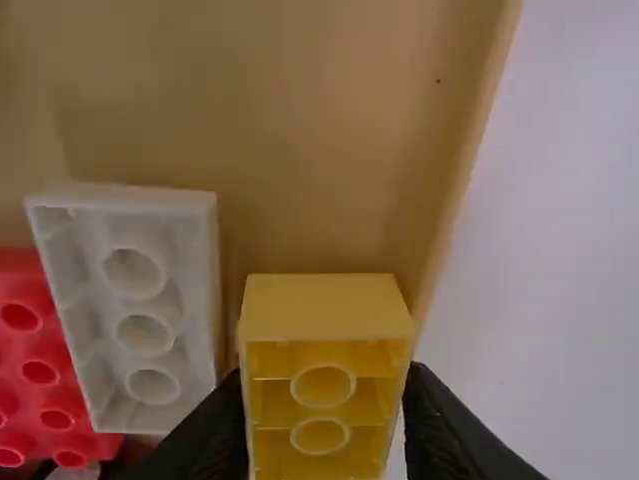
[request] Estimate the true distance between the yellow block at x=329, y=309 and the red block at x=37, y=345.
[reply] 2.6 inches
[request] please estimate depth for pixel x=172, y=212
[reply] 2.8 inches
[request] If you measured from the camera, would pixel x=158, y=428 or the yellow block at x=329, y=309 be closer?
[reply] The yellow block at x=329, y=309
[request] How far is the red block at x=37, y=345 from me, looking through this camera?
[reply] 3.4 inches
[request] From pixel x=172, y=212, how far is pixel x=175, y=356?
[reply] 1.4 inches
[request] Report the depth value at pixel x=591, y=130.
[reply] 3.0 inches
[request] What is the distance between pixel x=540, y=350 and pixel x=288, y=130, measured point to point?
[reply] 3.5 inches
